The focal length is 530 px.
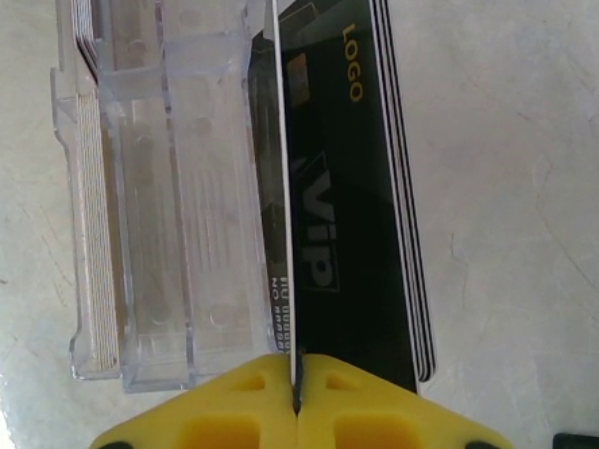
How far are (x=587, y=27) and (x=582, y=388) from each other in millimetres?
149

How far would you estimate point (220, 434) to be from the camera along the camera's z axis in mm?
73

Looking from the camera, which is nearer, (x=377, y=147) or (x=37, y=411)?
(x=377, y=147)

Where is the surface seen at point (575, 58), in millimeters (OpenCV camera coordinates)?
(116, -70, 220)

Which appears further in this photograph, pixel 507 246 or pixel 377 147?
pixel 507 246

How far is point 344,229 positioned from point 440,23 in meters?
0.145

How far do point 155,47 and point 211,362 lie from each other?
0.131 m

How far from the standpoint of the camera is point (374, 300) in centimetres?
10.6

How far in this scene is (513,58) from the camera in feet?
0.719

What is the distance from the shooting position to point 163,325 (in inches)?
8.45

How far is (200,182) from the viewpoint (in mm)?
215

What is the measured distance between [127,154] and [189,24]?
60 millimetres

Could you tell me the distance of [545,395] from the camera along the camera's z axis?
0.712 ft

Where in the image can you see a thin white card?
[285,158]

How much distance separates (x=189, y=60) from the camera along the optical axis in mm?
216

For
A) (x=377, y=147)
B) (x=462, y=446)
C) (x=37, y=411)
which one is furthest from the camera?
(x=37, y=411)

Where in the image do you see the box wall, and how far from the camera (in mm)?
(161, 131), 215 mm

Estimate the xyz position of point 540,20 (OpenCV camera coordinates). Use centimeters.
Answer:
(10.2, -8.6, 22.0)

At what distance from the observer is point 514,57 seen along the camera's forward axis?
8.63 inches
